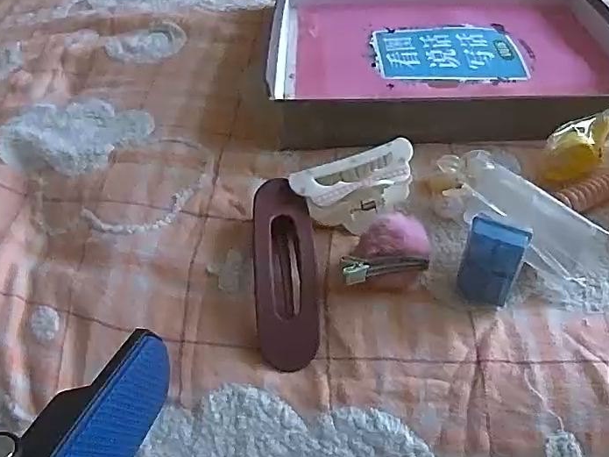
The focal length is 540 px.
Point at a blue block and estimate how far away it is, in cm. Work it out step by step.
Pixel: (492, 261)
Endpoints: (481, 306), (504, 217)
Apparent size = sqrt((504 - 481)^2 + (306 - 217)^2) = 92 px
Physical size: about 5.0 cm
Distance from the camera = focal length * physical size / apparent size = 540 * 5.0 / 92 = 29.3 cm
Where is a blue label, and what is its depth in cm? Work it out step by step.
Pixel: (446, 58)
Endpoints: (371, 53), (523, 53)
Apparent size = 523 - 371 = 152 px
Physical size: about 13.0 cm
Distance from the camera = focal length * physical size / apparent size = 540 * 13.0 / 152 = 46.2 cm
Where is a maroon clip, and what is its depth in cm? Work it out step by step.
Pixel: (285, 274)
Endpoints: (254, 276), (316, 273)
Apparent size = sqrt((316 - 254)^2 + (276 - 273)^2) = 62 px
Physical size: about 3.2 cm
Distance from the camera = focal length * physical size / apparent size = 540 * 3.2 / 62 = 27.9 cm
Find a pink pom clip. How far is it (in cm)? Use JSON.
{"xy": [391, 248], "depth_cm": 27.3}
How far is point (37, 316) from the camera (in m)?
0.26
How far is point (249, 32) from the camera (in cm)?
46.3
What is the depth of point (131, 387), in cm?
9.3
